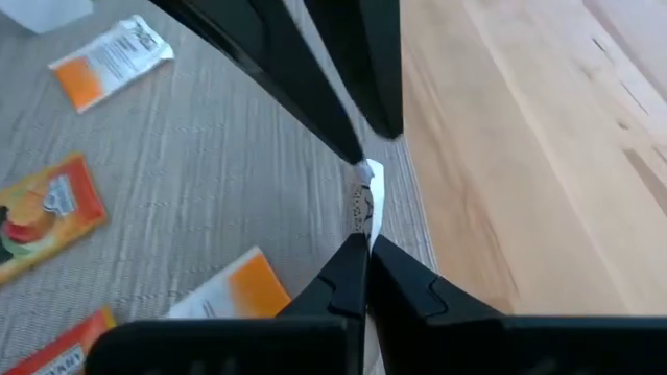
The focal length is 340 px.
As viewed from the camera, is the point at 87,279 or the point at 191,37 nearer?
the point at 87,279

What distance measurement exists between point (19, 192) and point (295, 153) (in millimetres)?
179

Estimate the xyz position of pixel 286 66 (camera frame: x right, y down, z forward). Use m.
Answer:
(-0.010, -0.027, 0.075)

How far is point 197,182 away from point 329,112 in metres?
0.153

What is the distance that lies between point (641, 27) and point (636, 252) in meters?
0.184

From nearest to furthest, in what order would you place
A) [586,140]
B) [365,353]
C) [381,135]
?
[381,135], [365,353], [586,140]

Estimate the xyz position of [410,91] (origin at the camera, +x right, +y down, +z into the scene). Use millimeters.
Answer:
(53, -66, 234)

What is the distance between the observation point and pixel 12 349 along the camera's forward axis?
0.567 ft

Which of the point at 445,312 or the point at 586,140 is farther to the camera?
the point at 586,140

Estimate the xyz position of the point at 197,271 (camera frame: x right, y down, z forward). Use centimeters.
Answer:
(-7.3, 4.5, 18.4)

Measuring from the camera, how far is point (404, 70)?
244 millimetres

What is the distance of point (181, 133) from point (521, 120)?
0.738 feet

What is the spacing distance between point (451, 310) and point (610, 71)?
0.260 metres

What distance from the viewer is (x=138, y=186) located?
0.701ft

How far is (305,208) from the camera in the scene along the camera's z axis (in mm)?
197

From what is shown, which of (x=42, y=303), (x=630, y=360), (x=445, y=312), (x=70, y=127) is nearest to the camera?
(x=630, y=360)

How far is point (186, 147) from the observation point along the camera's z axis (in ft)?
0.739

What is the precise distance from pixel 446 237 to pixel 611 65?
0.180m

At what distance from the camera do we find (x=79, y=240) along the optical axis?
19.9cm

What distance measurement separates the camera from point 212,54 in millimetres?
268

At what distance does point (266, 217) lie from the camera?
0.644 ft

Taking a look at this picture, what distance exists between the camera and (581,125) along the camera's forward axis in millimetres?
210
